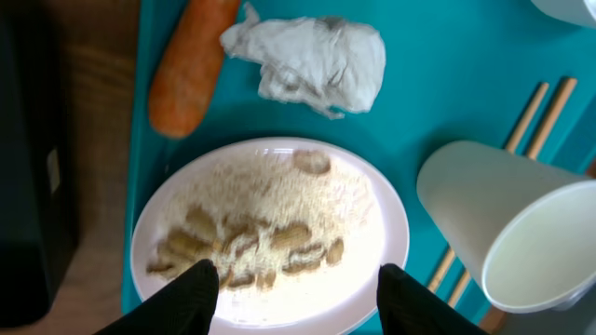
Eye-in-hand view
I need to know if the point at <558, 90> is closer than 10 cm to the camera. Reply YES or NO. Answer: NO.
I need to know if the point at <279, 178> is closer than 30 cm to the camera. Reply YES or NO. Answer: YES.
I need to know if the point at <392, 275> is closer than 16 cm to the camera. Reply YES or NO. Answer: YES.
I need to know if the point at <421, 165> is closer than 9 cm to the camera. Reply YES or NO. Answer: NO.
